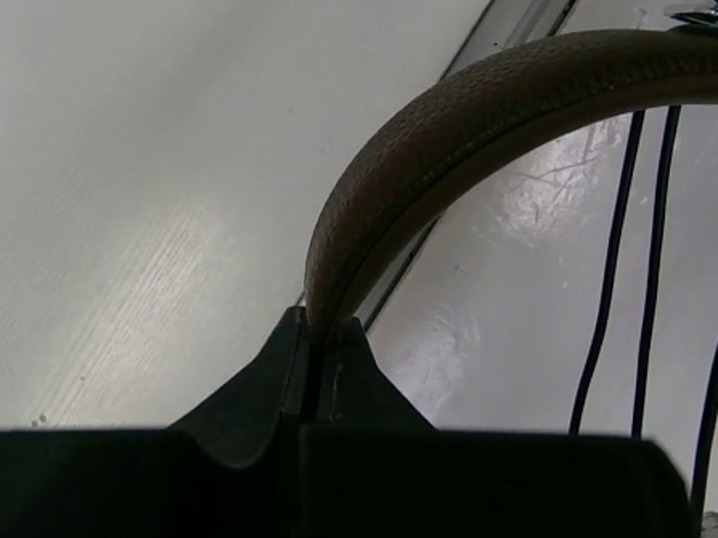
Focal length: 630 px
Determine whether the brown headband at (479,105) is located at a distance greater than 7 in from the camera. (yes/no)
No.

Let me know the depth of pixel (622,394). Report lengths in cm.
37.7

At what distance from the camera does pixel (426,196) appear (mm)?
108

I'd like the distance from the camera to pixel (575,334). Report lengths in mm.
371

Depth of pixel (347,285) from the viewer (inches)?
4.5

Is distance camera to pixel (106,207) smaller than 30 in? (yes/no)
Yes.

